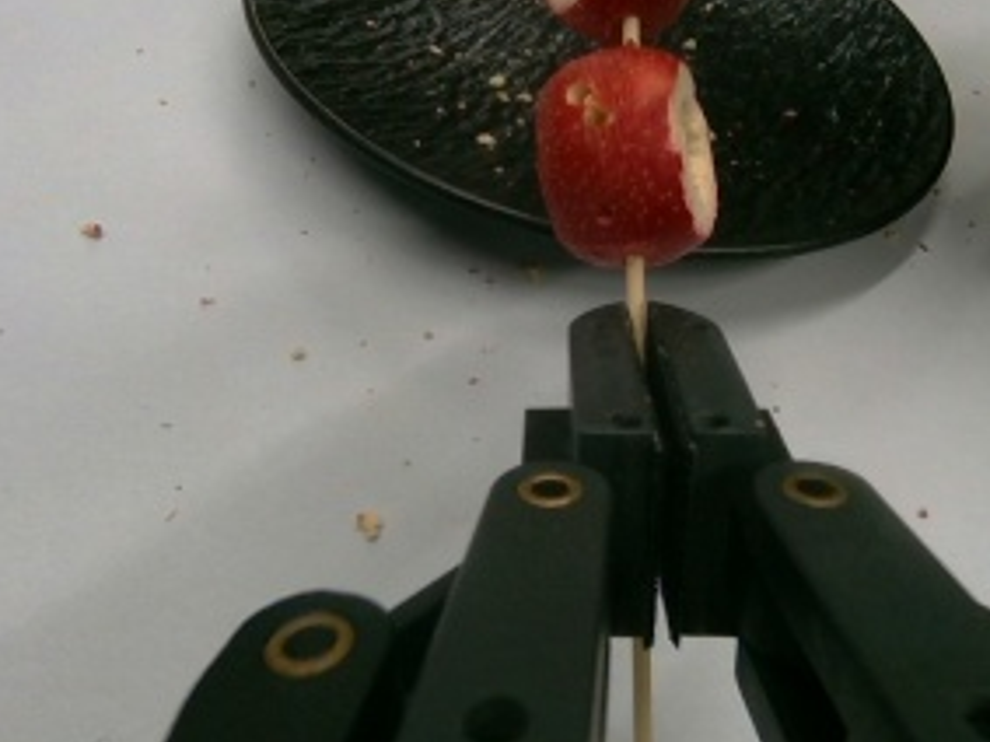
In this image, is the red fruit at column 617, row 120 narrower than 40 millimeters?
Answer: yes
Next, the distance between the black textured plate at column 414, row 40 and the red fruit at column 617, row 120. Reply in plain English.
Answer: The direct distance between the black textured plate at column 414, row 40 and the red fruit at column 617, row 120 works out to 144 millimeters.
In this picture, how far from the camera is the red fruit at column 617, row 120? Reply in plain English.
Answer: From where the picture was taken, the red fruit at column 617, row 120 is about 90 millimeters away.
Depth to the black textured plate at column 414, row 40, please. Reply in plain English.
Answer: Relative to the camera, the black textured plate at column 414, row 40 sits at a depth of 213 millimeters.
